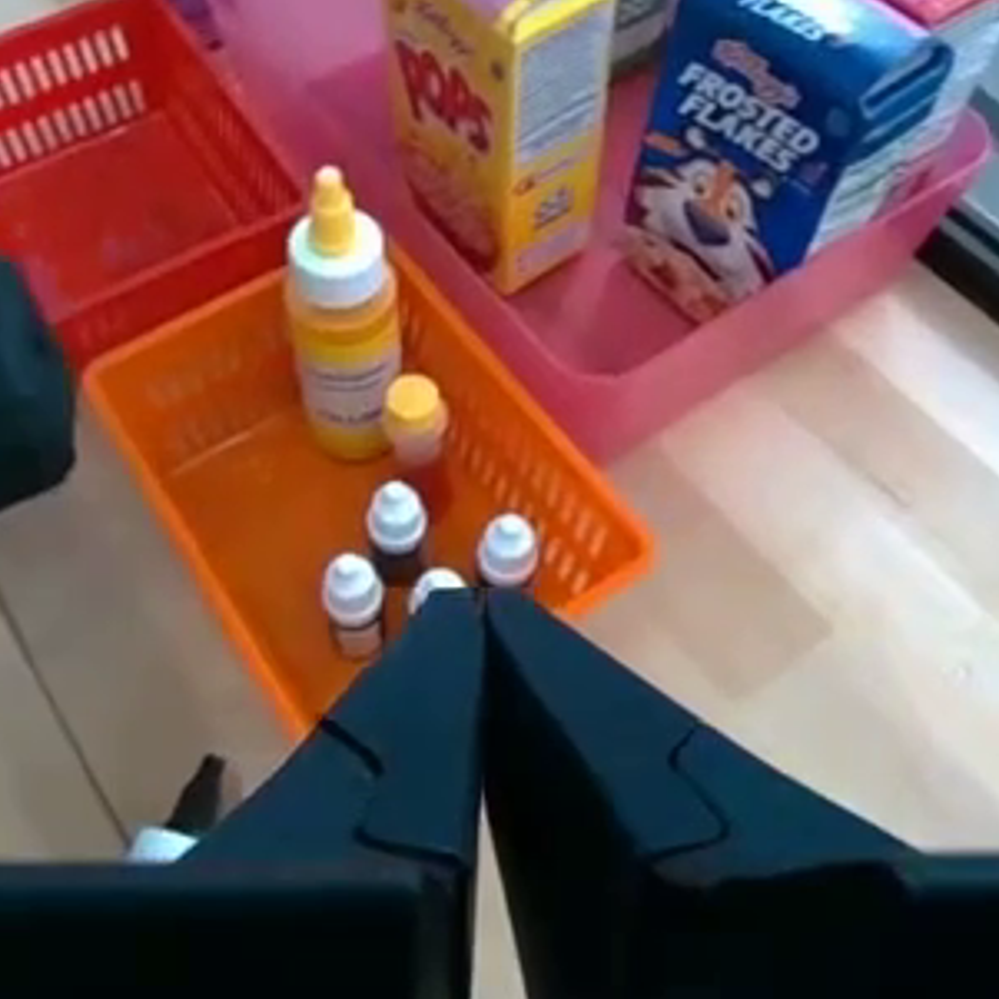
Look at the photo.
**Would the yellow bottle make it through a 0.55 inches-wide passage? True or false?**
false

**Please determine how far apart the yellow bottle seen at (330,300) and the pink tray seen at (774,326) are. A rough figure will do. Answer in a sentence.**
In the real scene, the yellow bottle and the pink tray are separated by 6 inches, point to point.

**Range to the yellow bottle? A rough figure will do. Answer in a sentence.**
The yellow bottle has a depth from the camera of 12 inches.

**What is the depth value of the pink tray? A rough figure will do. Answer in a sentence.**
From the viewpoint of this photo, the pink tray is 14 inches away.

